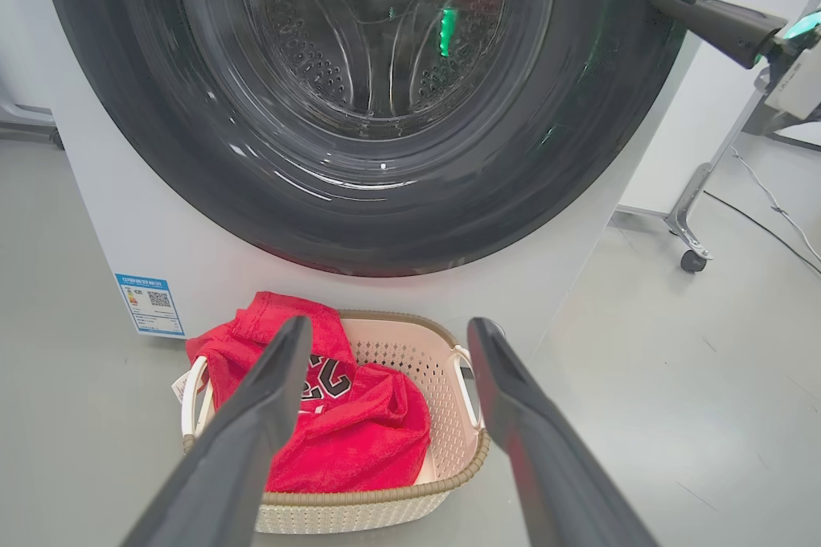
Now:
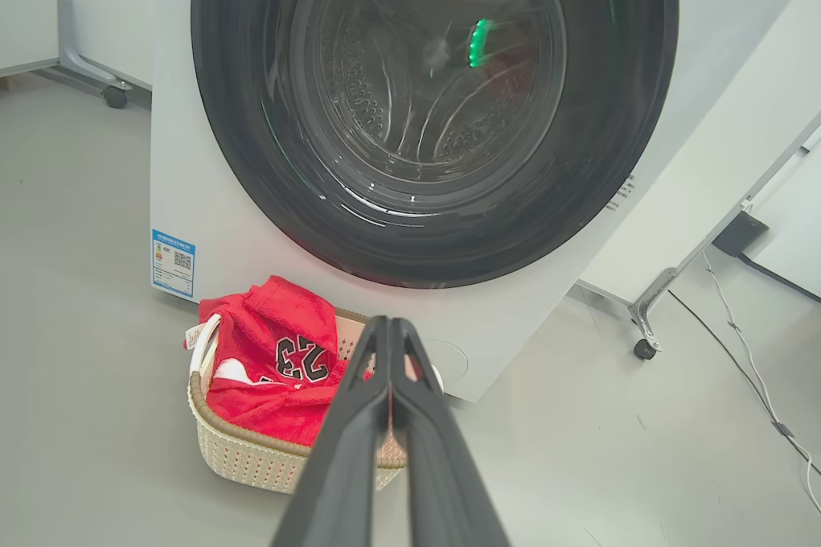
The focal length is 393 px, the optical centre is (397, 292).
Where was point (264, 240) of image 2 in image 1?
[242, 258]
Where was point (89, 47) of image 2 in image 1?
[24, 94]
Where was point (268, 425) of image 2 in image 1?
[294, 465]
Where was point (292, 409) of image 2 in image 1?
[318, 439]
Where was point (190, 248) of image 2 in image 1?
[162, 284]
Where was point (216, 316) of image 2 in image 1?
[201, 359]
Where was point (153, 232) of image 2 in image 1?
[118, 277]
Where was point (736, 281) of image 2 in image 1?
[766, 160]
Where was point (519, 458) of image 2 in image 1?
[589, 422]
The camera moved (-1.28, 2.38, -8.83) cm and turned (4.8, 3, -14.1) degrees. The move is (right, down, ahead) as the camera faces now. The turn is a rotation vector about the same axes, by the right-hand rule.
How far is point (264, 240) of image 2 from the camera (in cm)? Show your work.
Same point in image 1: (242, 258)
Lens distortion: small
With the camera's turn undone = (242, 258) rotated by (-4.8, -3, 14.1) degrees = (228, 251)
Shift in x = 228 - 264 = -36 px
Pixels from centre = 228 - 397 = -169 px
Depth = (focal length * move right - pixels from centre * move ahead) / shift = (393 * (-1.28) - (-169) * (-8.83)) / (-36) = (-503.04 - 1492.27) / (-36) = -1995.31 / (-36) = 55.4 cm
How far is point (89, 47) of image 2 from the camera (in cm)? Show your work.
Same point in image 1: (24, 94)
Lens distortion: too large to triangulate
Depth by eye: about 104.3 cm
